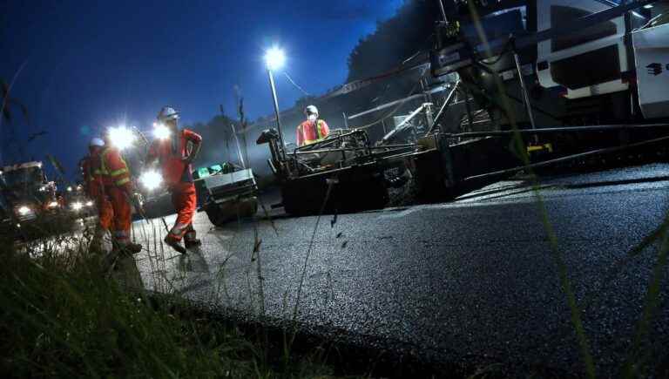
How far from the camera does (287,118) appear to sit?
30125 mm

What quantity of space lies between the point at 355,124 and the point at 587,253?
61.0 ft

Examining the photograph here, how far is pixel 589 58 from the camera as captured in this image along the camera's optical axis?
5.04 metres

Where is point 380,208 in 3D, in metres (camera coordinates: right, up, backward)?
(0.61, -0.26, -5.05)

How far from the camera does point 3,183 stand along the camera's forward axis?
2.87 m

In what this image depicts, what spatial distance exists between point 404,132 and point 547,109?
22.2ft

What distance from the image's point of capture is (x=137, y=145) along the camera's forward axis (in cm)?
360

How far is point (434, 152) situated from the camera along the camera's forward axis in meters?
4.74

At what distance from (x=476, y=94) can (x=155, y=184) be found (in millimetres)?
16153

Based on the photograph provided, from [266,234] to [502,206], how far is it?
8.74ft

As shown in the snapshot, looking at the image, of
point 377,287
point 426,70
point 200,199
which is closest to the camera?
point 377,287

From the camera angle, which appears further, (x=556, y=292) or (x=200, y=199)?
(x=200, y=199)

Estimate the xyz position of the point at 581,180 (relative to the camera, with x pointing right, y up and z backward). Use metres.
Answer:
(2.71, 0.10, -4.16)

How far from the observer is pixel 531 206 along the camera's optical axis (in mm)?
3344

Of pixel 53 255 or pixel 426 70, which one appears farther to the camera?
pixel 426 70

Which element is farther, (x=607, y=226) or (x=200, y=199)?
(x=200, y=199)

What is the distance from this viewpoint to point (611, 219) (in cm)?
254

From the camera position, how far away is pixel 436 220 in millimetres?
3584

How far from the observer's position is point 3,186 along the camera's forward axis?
2.89 m

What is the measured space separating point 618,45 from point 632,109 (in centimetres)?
82

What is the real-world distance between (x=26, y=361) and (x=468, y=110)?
5470mm

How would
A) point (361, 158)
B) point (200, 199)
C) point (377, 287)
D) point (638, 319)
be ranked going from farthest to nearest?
point (200, 199) → point (361, 158) → point (377, 287) → point (638, 319)

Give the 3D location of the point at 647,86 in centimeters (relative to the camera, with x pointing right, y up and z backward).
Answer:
(351, 115, -424)
